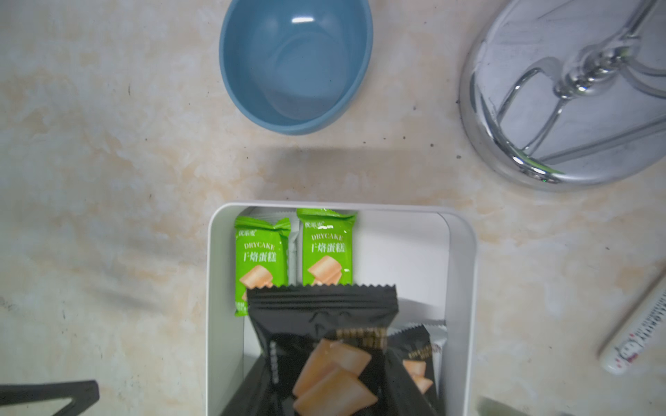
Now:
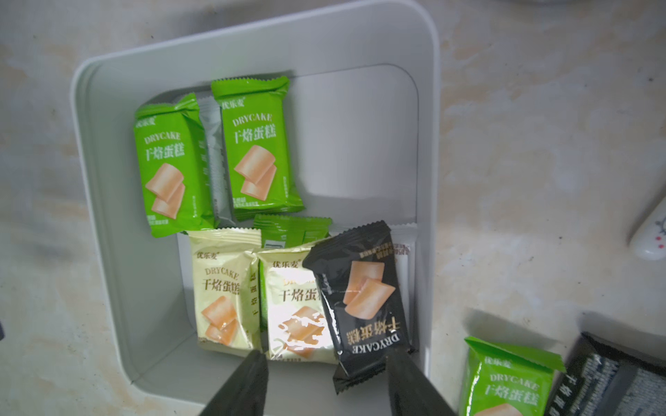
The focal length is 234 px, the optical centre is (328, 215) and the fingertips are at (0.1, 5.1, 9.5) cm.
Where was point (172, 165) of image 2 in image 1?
[264, 267]
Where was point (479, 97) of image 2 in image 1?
[493, 241]
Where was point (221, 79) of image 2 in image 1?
[305, 207]
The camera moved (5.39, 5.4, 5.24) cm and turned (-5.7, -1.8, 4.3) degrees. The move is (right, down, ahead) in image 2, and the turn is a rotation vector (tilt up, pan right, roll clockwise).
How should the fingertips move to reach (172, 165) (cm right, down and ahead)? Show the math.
In image 1: (264, 267)
Lens distortion: small
With the camera's turn undone = (264, 267) rotated by (5.7, 1.8, -4.3) degrees = (276, 247)
Parallax in x = 276 - 172 = 104 px
Pixels from centre = 276 - 328 = -52 px
Depth = (focal length * move right - pixels from centre * move ahead) / parallax = (234 * 5.39 - (-52) * 5.24) / 104 = (1261.26 - (-272.48)) / 104 = 1533.74 / 104 = 14.7 cm
Right of the camera ≈ -9.9 cm
Down from the camera ≈ -3.0 cm
Offset = (right, down, depth) - fingertips = (-9.9, -3.0, 14.7) - (0.1, 5.1, 9.5) = (-10.0, -8.1, 5.2) cm
Is that point where the fingertips would close? no
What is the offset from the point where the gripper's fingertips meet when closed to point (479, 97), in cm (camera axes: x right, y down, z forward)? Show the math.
In image 1: (493, 241)
Lens distortion: small, but non-square pixels can throw off triangulation
Estimated depth ≈ 13.5 cm
Right of the camera ≈ 8.7 cm
Down from the camera ≈ -6.4 cm
Offset = (right, down, depth) - fingertips = (8.7, -6.4, 13.5) - (0.1, 5.1, 9.5) = (8.6, -11.5, 4.0) cm
Is that point where the fingertips would close? no
